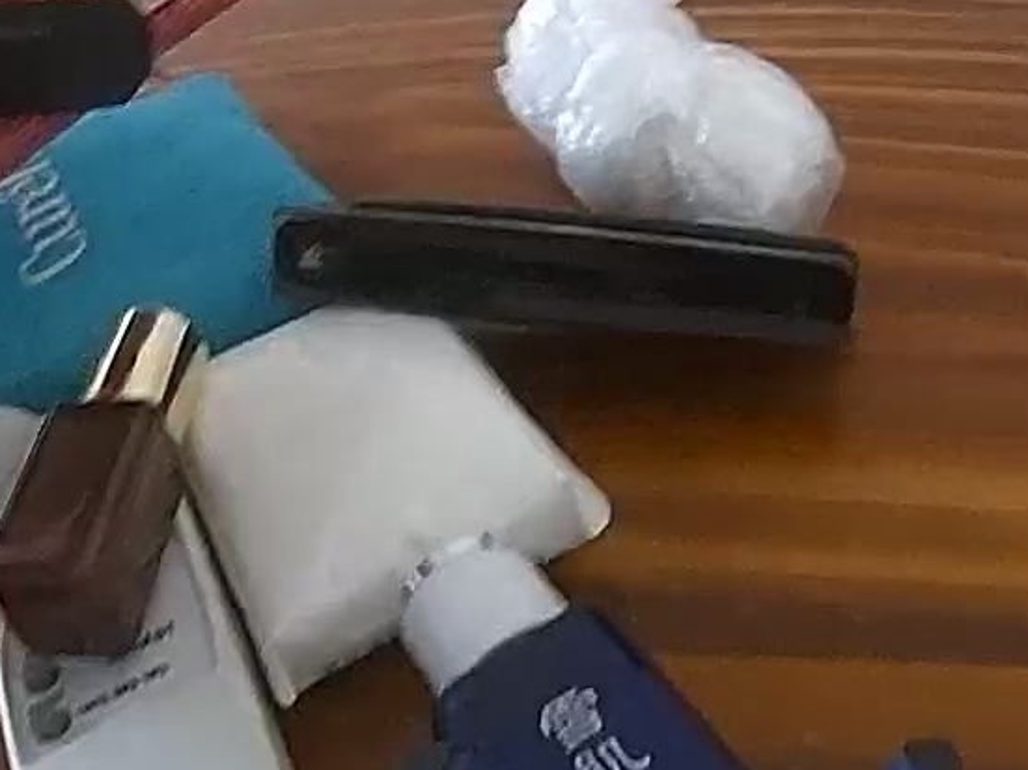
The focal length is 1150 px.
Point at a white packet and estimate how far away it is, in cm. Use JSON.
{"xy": [383, 495], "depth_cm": 16.1}
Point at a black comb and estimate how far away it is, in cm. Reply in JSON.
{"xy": [569, 271], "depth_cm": 18.5}
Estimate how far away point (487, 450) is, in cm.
16.5
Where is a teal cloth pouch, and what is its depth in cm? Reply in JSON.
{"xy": [84, 252], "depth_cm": 20.1}
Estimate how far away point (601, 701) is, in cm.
13.1
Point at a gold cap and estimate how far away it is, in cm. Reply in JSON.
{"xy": [146, 360], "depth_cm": 16.8}
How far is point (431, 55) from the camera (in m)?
0.298
